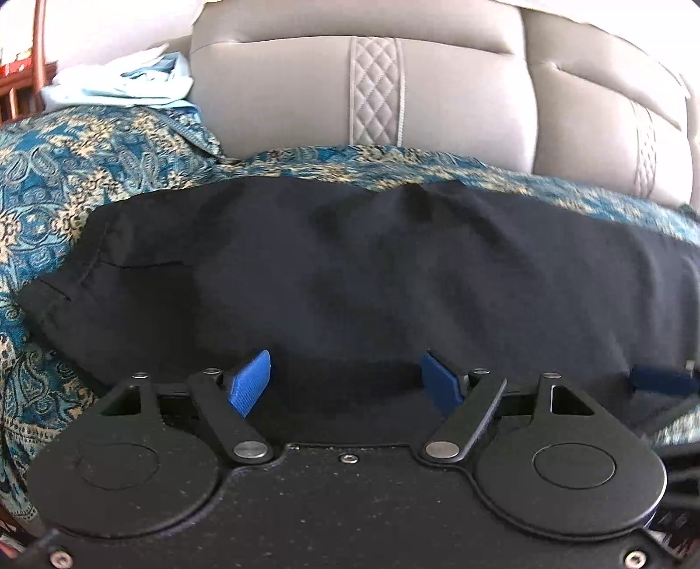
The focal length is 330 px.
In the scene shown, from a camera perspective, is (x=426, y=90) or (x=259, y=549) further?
(x=426, y=90)

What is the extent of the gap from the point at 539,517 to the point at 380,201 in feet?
0.843

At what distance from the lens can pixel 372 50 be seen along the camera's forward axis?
47.6cm

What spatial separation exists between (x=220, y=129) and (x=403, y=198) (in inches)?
16.83

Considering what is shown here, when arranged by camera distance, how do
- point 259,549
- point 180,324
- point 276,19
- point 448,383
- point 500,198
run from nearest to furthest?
1. point 259,549
2. point 448,383
3. point 180,324
4. point 500,198
5. point 276,19

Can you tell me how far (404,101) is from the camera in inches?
19.68

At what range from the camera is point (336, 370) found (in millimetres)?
164

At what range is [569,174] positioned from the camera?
562 millimetres

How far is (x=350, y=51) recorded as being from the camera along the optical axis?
47.7 cm

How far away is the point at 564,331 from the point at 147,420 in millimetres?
231

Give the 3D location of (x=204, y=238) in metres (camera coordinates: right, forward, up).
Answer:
(-0.104, 0.218, 0.029)

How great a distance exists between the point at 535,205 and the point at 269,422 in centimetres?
30.0

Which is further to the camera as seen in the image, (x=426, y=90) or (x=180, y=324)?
(x=426, y=90)

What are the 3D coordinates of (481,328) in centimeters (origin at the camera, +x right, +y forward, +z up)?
(8.1, 18.8, -3.1)

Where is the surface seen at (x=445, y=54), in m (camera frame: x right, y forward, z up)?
(0.178, 0.485, 0.418)

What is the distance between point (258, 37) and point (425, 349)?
0.632m

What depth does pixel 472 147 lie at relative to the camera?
53.8 cm

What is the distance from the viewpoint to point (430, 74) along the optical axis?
0.487m

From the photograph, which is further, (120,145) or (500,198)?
(120,145)

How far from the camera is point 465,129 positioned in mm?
523

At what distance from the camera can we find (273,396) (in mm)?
148

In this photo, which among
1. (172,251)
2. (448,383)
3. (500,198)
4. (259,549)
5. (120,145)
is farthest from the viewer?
(120,145)

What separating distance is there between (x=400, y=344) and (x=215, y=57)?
631 mm
